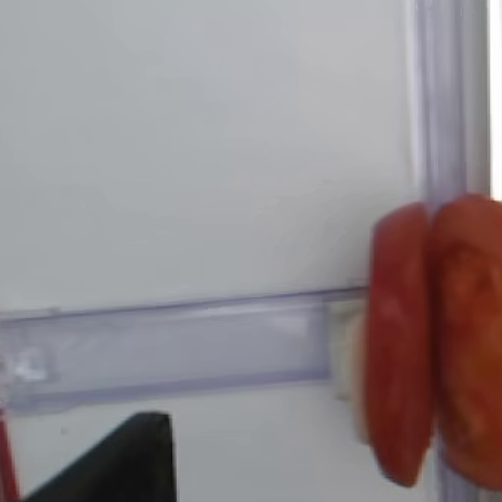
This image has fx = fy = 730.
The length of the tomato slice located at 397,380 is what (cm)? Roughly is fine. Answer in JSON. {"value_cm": 8}
